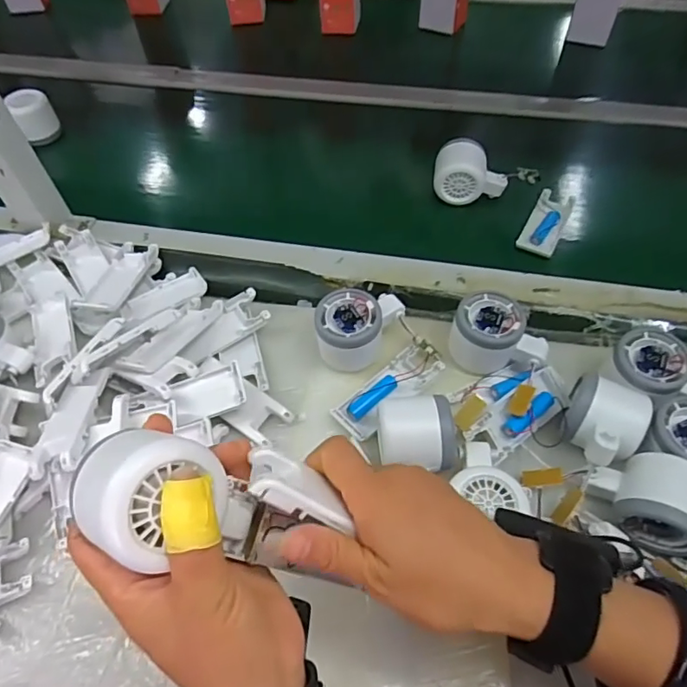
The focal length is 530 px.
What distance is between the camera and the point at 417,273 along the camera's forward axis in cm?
56.7

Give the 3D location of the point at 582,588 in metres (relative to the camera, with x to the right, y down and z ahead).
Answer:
(0.112, 0.115, 0.249)

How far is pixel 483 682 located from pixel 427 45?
91.1cm

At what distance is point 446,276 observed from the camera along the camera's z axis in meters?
0.559

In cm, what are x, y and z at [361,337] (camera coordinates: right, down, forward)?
(1.5, -0.5, 44.9)

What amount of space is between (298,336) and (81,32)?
57.79 inches

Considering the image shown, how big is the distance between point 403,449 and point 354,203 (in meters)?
1.090

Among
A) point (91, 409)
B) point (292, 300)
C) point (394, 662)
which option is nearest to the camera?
point (394, 662)

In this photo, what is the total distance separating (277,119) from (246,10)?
40.3 centimetres

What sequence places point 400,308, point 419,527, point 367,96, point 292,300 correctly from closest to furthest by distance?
point 419,527
point 400,308
point 292,300
point 367,96

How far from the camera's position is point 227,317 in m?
0.512

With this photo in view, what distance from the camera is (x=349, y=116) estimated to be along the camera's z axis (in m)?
1.245

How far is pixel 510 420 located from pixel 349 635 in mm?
204

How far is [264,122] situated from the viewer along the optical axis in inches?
51.44

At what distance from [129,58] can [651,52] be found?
1.367 metres

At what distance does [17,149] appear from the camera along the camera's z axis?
541 mm

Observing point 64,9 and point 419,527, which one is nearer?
point 419,527

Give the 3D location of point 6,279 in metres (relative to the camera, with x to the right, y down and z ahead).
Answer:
(-0.353, -0.067, 0.556)

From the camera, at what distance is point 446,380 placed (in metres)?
0.468

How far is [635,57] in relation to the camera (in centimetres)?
88.5

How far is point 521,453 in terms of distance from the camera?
0.442 metres

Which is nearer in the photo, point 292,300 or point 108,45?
point 292,300

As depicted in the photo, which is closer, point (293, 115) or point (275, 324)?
point (275, 324)
